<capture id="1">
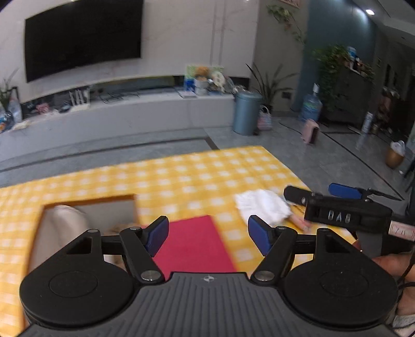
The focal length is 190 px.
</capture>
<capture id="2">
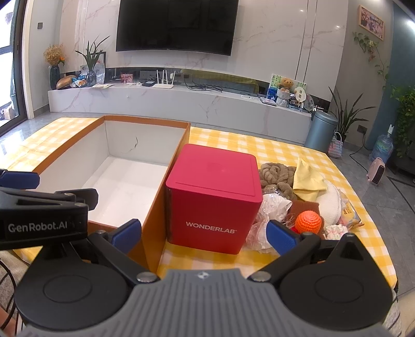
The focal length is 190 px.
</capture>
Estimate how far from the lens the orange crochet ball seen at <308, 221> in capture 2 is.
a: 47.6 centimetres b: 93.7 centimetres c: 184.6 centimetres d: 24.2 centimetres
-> d
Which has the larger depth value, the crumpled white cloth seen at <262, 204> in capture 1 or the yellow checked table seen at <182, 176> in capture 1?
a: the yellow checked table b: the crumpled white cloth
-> a
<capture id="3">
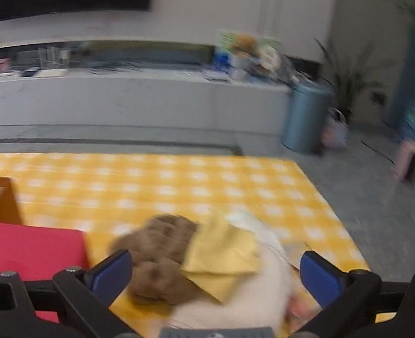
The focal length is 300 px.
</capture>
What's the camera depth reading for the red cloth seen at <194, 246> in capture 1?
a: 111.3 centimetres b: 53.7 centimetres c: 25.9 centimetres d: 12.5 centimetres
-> c
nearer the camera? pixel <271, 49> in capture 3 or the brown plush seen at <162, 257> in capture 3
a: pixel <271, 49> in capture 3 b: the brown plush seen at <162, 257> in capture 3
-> b
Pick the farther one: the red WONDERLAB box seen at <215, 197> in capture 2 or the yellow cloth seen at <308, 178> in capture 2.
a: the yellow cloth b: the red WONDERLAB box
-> a
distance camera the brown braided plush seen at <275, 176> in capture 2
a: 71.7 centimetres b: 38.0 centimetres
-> b
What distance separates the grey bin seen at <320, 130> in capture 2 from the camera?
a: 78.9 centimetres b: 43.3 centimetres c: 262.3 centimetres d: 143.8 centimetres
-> d
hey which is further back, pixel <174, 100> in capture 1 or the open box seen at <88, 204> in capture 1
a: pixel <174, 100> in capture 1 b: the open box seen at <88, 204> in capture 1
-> a
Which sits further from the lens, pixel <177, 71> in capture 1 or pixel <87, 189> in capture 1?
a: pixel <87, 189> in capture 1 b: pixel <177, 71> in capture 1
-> b
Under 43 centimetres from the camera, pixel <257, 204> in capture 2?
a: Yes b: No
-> a
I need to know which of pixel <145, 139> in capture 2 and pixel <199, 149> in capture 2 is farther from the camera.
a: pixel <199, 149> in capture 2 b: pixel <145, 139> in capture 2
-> b
